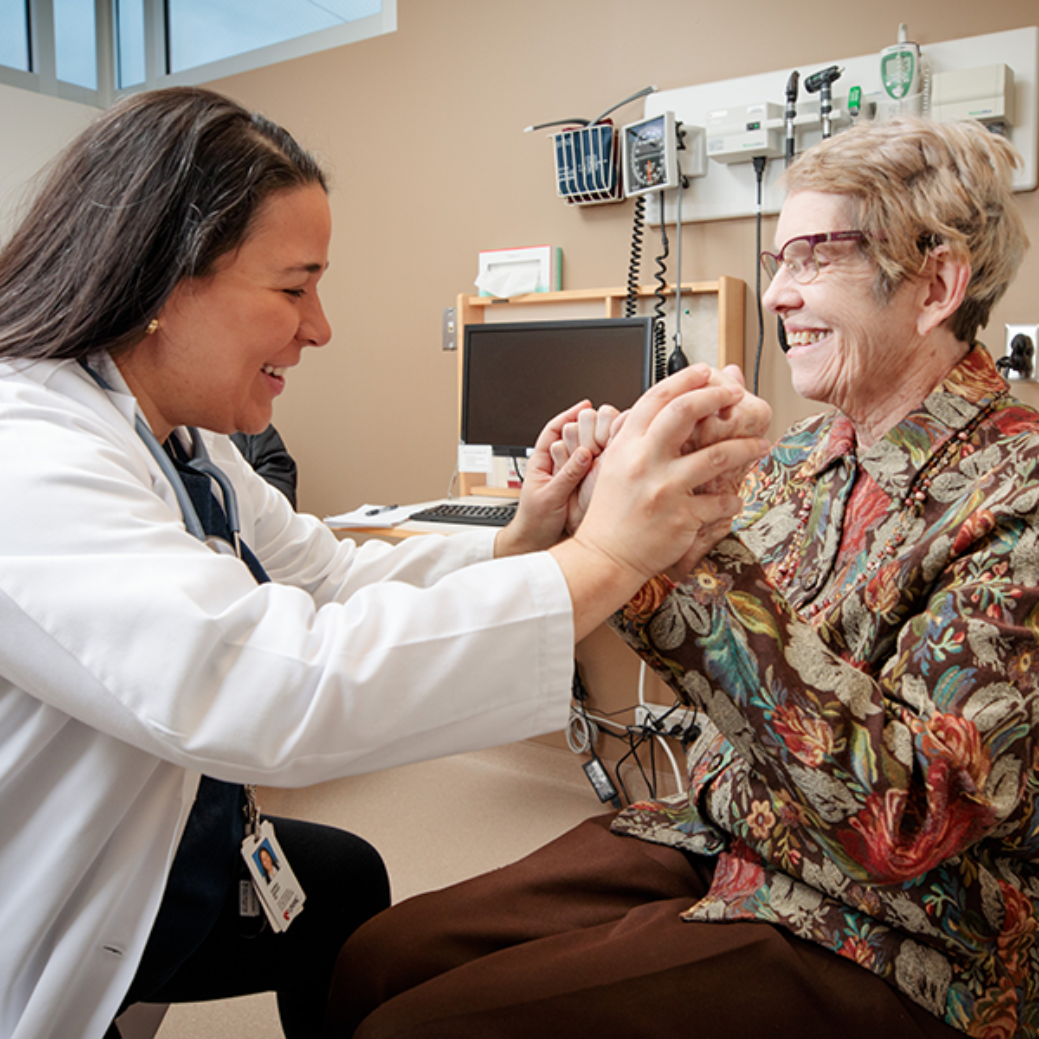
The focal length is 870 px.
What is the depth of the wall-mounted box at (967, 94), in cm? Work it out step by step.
Endpoints: (931, 94), (1014, 94)
Actual size ≈ 19.0 cm
Size in pixels = 1014 - 931 = 83 px
Distance = focal length * actual size / size in pixels = 870 * 19.0 / 83 = 199.2 cm
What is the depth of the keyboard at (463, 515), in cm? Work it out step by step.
Endpoints: (411, 516), (515, 514)
Actual size ≈ 29.0 cm
Size in pixels = sqrt((515 - 411)^2 + (516 - 514)^2) = 104 px
Distance = focal length * actual size / size in pixels = 870 * 29.0 / 104 = 242.6 cm
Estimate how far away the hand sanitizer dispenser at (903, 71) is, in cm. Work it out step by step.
Endpoints: (901, 24), (901, 114)
Actual size ≈ 21.1 cm
Size in pixels = 114 - 24 = 90 px
Distance = focal length * actual size / size in pixels = 870 * 21.1 / 90 = 204.0 cm
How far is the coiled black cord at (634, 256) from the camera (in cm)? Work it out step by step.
Endpoints: (641, 195), (629, 317)
Actual size ≈ 35.9 cm
Size in pixels = sqrt((641 - 629)^2 + (317 - 195)^2) = 123 px
Distance = focal length * actual size / size in pixels = 870 * 35.9 / 123 = 253.9 cm
